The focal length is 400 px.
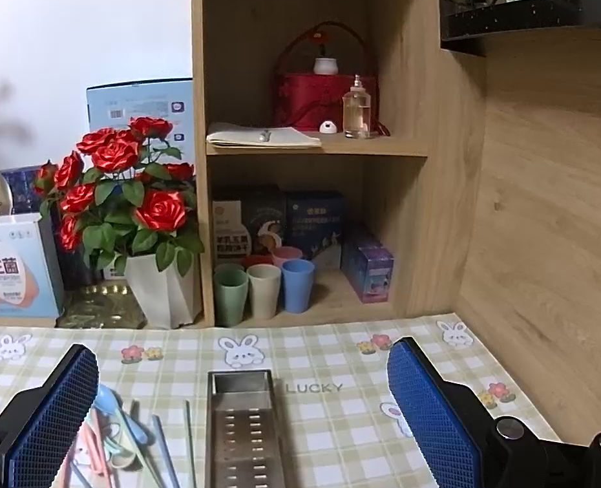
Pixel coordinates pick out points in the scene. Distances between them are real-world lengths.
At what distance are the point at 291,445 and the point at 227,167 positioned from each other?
27.81 inches

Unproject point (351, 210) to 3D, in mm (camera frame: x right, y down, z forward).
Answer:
(142, -92, 1094)

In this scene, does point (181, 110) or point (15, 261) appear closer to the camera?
point (15, 261)

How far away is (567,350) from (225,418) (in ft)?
1.765

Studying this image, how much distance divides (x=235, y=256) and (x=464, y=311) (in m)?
0.541

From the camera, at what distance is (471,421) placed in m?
0.080

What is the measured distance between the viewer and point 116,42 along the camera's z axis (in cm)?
83.1

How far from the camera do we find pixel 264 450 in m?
0.485

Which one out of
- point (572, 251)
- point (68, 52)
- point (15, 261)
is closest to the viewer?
point (572, 251)

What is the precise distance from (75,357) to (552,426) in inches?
27.30

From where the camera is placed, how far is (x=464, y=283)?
82.7cm

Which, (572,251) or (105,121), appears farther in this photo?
(105,121)

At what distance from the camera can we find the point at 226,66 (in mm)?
883

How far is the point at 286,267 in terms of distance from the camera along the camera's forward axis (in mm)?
876

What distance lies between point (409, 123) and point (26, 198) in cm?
86.8

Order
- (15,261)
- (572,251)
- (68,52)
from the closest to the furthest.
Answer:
(572,251) < (15,261) < (68,52)

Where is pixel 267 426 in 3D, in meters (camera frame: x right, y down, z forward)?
(-0.041, 0.259, 0.527)

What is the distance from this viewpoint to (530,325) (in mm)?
608

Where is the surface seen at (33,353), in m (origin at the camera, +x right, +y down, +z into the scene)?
(-0.493, 0.211, 0.609)

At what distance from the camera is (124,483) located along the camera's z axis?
0.401m

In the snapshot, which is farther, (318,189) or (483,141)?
(318,189)

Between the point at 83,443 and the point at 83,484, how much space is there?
77 mm

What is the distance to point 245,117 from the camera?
937 mm
